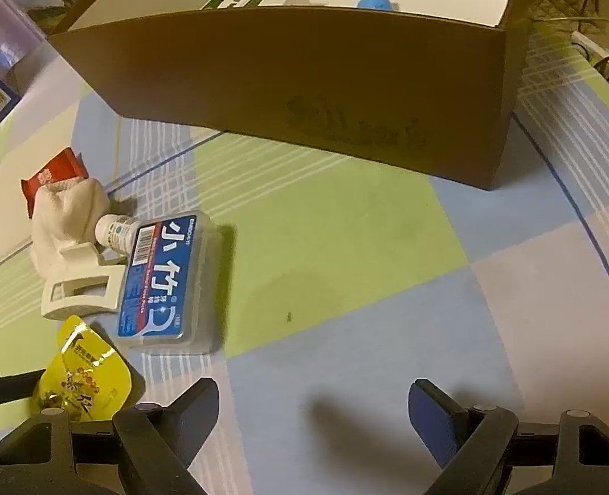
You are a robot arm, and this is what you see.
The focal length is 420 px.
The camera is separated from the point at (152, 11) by 14 in.
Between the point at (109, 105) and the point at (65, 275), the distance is 7 in.
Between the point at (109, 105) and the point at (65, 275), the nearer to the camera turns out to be the point at (65, 275).
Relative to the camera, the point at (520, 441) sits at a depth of 3 in.
